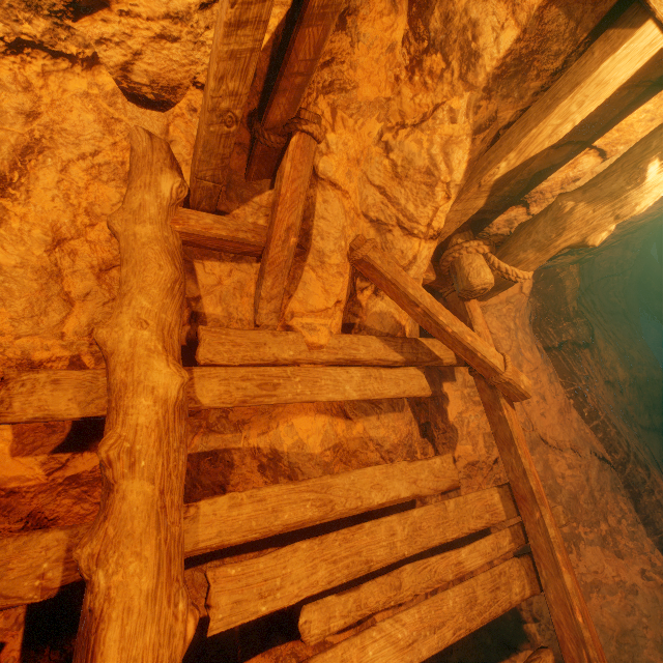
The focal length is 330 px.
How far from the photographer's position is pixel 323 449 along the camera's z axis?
2367mm

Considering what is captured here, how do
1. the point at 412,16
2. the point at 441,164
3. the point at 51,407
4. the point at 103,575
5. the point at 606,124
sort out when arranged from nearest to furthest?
the point at 103,575, the point at 51,407, the point at 412,16, the point at 441,164, the point at 606,124

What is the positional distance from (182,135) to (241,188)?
0.46 m

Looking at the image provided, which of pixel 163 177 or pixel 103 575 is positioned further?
pixel 163 177

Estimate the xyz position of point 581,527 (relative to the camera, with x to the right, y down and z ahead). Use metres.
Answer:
(2.62, 2.05, 3.47)

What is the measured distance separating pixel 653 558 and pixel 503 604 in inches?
97.2

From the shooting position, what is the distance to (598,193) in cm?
230

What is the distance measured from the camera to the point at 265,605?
1633mm

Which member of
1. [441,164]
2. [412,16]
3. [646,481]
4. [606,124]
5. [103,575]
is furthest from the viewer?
[646,481]

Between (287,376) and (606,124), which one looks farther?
(606,124)

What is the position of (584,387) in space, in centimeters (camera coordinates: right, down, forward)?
(335, 75, 438)

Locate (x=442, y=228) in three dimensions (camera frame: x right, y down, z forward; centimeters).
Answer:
(98, -90, 290)

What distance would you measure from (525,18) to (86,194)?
8.83ft

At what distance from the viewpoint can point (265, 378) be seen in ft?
6.97

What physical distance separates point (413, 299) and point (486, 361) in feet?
2.55

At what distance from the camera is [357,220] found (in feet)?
8.60

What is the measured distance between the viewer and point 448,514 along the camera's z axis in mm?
2354

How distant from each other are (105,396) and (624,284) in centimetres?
775

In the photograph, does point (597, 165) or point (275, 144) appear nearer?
point (275, 144)

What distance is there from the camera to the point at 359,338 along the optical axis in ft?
8.69

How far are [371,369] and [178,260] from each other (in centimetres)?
153

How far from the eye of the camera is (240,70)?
4.94ft

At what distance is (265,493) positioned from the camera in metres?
1.83
